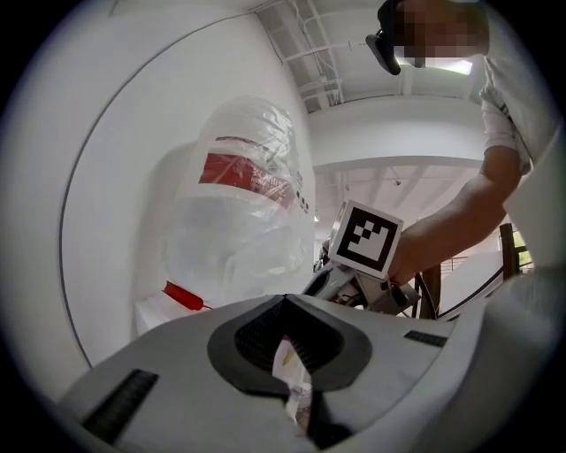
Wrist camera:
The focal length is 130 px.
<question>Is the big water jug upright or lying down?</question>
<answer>Upright, wrapped in plastic</answer>
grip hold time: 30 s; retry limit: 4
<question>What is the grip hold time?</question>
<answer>The grip hold time is 30 seconds.</answer>
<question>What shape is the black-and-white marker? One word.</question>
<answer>Square</answer>
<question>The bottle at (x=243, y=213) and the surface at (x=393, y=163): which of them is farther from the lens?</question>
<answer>The surface at (x=393, y=163)</answer>
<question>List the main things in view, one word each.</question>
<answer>Jug, marker, gripper, person, wall, ceiling</answer>
